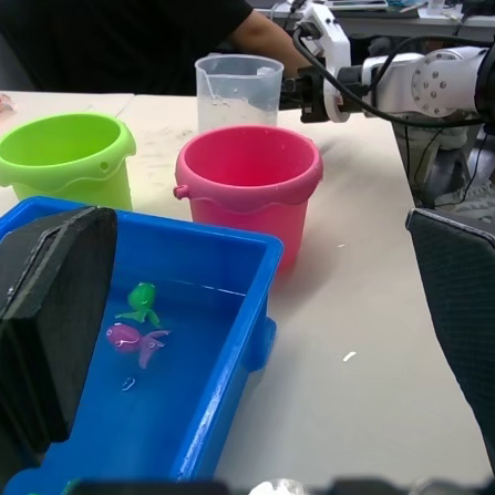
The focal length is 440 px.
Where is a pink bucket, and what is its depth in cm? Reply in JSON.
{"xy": [247, 177], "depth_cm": 39.0}
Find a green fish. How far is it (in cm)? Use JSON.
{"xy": [142, 299], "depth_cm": 30.6}
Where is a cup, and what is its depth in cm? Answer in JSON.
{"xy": [237, 84], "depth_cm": 43.8}
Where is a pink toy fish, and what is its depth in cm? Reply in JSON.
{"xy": [122, 336], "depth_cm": 29.4}
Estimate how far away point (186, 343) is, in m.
0.295
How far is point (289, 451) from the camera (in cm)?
24.4
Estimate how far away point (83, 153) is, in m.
0.417
